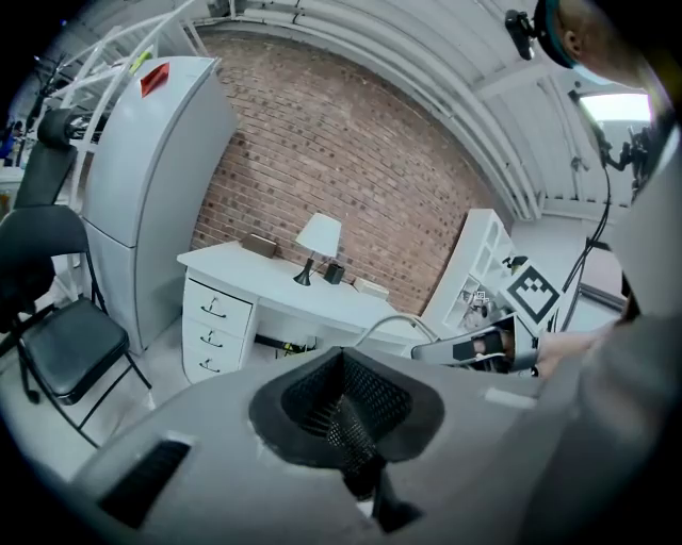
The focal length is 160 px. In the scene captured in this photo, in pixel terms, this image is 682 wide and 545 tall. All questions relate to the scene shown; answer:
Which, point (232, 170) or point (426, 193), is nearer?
point (232, 170)

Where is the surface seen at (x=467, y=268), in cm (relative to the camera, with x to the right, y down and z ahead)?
(114.0, -0.5, 121.0)

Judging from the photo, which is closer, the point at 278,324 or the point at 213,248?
the point at 213,248

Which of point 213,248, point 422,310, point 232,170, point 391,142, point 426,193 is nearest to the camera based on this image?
point 213,248

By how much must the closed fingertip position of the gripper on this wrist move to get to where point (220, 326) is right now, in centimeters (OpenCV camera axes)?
(-52.3, 19.4, 47.1)

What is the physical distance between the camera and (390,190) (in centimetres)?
115.6

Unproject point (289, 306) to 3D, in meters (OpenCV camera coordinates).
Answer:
(-0.188, 0.139, 0.581)

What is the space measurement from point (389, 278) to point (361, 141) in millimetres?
1132

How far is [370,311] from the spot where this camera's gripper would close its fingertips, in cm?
80.3

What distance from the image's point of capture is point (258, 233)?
1.029m

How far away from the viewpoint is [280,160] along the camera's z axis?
0.927 m

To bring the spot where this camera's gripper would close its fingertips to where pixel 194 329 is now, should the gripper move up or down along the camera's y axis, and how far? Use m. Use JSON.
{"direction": "down", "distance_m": 0.224}

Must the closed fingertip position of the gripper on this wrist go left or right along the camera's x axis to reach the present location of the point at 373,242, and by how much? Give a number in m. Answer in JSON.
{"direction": "right", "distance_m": 0.263}

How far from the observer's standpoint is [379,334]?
2.529 feet

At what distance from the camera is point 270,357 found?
110.5 centimetres

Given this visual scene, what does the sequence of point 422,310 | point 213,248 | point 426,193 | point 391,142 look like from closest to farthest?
point 213,248 < point 391,142 < point 426,193 < point 422,310

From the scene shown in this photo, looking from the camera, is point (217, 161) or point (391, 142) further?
point (391, 142)

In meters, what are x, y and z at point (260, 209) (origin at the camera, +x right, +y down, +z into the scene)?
(-0.533, -0.409, 0.989)

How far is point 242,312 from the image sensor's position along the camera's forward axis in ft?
1.933

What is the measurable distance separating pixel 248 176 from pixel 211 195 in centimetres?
29.6

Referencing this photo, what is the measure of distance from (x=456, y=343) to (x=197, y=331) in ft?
2.987

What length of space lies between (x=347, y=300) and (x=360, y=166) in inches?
37.66

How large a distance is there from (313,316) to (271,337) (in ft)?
2.701

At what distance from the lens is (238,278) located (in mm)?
564

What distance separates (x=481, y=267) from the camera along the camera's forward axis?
125.3cm

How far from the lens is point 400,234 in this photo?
4.198ft

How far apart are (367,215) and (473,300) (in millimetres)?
1329
